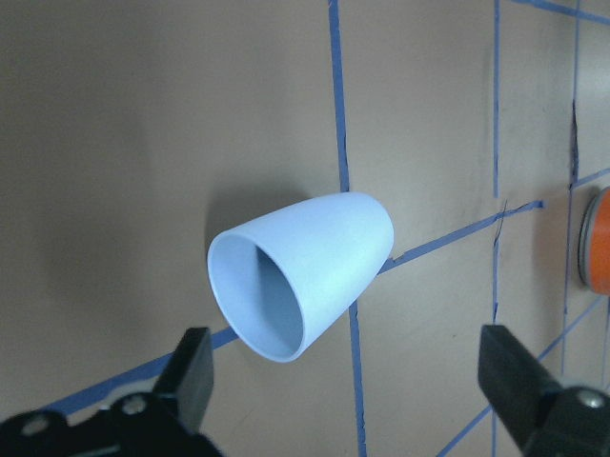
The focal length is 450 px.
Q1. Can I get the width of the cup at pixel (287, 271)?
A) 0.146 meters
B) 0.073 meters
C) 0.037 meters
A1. B

